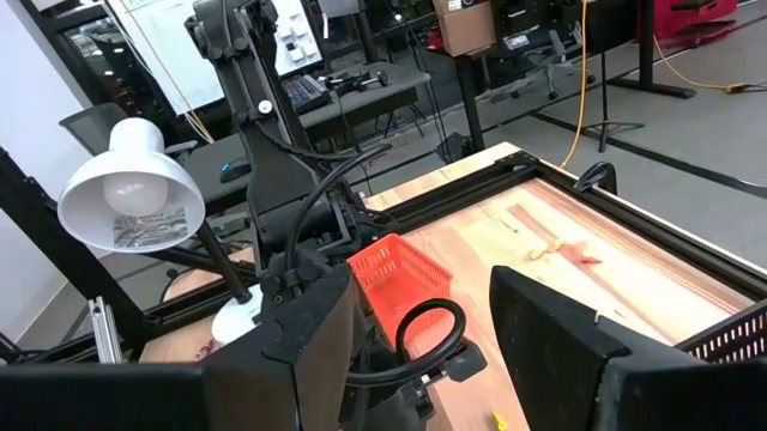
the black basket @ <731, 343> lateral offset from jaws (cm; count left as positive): -27.0
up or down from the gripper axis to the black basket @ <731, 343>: down
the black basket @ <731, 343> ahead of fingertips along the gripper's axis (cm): 16.5
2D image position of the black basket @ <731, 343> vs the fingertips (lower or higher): lower
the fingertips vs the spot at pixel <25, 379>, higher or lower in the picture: higher
